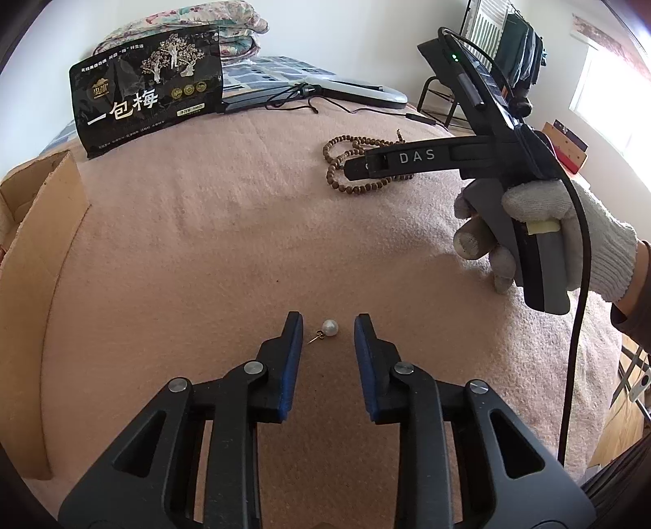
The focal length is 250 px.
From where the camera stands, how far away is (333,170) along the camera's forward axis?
0.229m

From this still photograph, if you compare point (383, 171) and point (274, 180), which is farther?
point (274, 180)

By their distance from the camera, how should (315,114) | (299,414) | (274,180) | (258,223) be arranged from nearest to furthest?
(299,414) → (258,223) → (274,180) → (315,114)

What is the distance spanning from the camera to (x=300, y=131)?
0.966 feet

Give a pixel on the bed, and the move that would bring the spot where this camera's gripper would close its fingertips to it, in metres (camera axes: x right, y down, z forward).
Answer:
(204, 244), offset (-0.081, -0.042, 0.023)

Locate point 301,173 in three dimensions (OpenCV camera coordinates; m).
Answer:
(-0.023, -0.077, 0.225)

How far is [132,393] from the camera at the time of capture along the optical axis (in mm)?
85

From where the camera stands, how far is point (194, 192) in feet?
0.612

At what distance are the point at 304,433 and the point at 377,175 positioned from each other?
145 millimetres

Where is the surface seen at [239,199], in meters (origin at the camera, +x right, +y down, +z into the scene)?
(-0.069, -0.045, 0.188)

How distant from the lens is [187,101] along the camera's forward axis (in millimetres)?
276

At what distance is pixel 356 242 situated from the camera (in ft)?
0.579

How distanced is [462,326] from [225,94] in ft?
1.655

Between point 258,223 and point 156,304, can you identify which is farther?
point 258,223

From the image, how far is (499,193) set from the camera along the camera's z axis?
0.467 ft

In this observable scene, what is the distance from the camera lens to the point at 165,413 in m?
0.051

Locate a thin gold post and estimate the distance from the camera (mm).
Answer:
(319, 336), 127 mm

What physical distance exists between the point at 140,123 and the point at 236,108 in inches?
5.89

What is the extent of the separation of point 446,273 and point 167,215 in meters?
0.218
